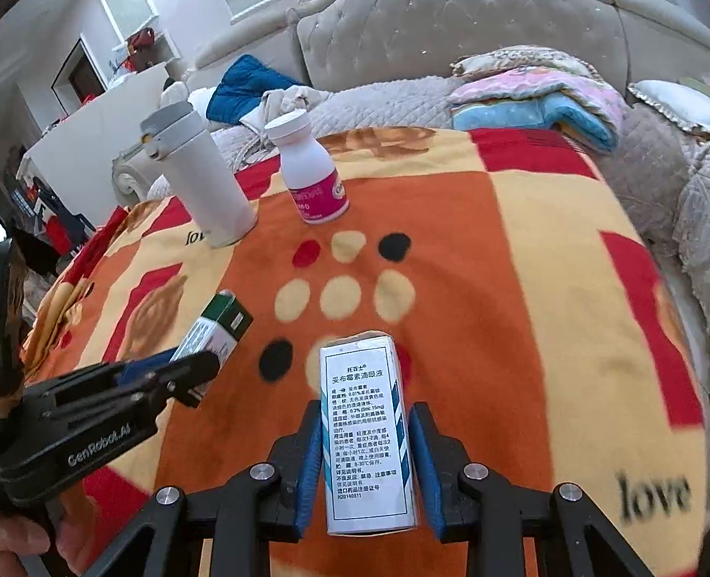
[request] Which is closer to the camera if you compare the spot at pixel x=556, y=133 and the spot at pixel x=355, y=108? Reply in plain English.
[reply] The spot at pixel x=556, y=133 is the nearer one.
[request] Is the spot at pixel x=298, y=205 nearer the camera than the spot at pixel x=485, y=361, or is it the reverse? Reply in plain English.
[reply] The spot at pixel x=485, y=361 is closer to the camera.
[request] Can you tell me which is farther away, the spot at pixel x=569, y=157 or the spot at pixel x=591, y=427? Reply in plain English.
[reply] The more distant is the spot at pixel x=569, y=157.
